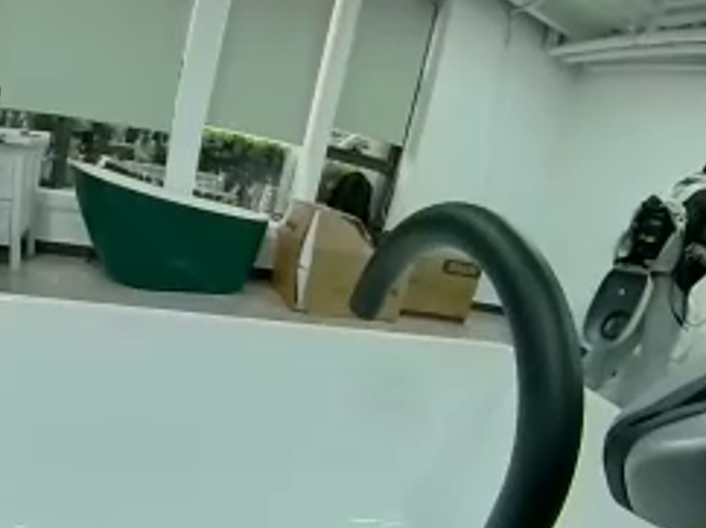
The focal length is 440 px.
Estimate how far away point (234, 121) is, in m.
2.960
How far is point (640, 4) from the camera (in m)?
2.360
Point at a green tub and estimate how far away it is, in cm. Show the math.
Pixel: (170, 243)
Endpoints: (83, 216), (251, 266)
Size in pixels = sqrt((251 - 83)**2 + (266 - 216)**2) = 175 px
True size ~ 100.7 cm
Depth = focal length * true size / size in pixels = 440 * 100.7 / 175 = 253.2 cm
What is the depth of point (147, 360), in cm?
73.8
